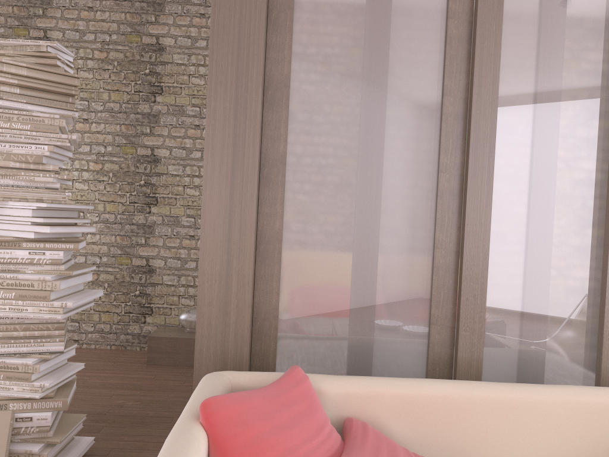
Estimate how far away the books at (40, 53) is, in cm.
262.2
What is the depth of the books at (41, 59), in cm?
262.7
